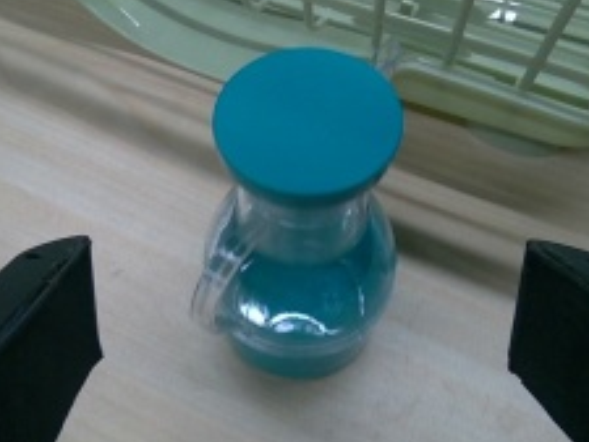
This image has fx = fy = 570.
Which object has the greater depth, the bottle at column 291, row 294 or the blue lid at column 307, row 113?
The bottle is farther.
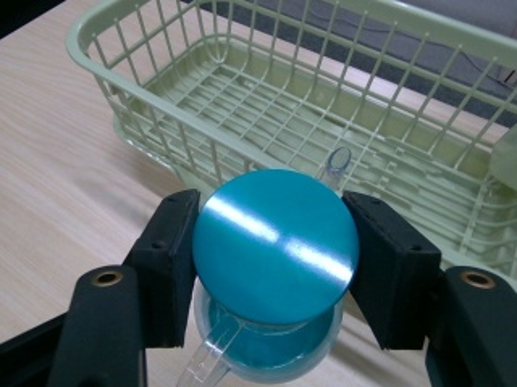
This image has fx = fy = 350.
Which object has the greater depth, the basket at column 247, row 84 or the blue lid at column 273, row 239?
The basket is farther.
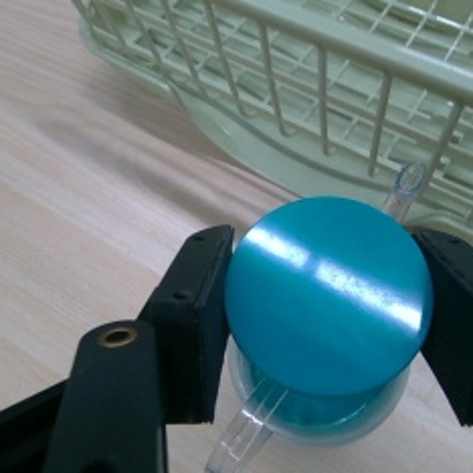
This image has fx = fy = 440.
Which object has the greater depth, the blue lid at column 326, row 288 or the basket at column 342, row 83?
The basket is farther.
